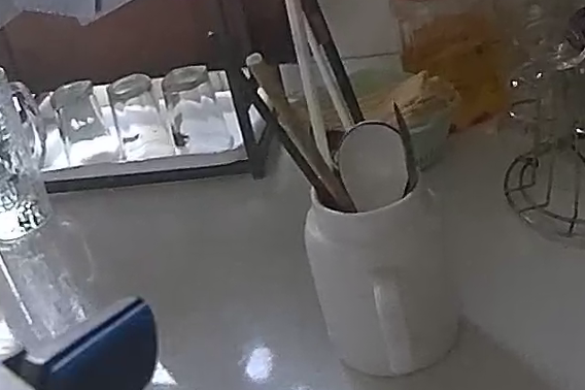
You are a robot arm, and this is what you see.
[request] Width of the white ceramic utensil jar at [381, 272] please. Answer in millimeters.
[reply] 86
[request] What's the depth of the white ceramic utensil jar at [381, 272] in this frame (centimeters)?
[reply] 45
